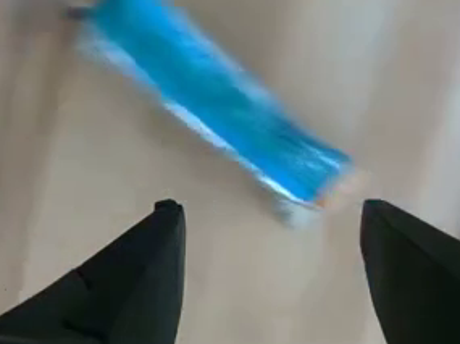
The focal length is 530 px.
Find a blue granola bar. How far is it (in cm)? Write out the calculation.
Location: (205, 91)
Edge pixels: (180, 118), (233, 61)
Apparent size = √((233 - 180)² + (118 - 61)²) = 78 px
Real size ≈ 2.7 cm
Distance = focal length · real size / apparent size = 530 · 2.7 / 78 = 18.3 cm
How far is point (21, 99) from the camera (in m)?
0.186
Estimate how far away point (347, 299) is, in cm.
24.8
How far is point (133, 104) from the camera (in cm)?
19.7
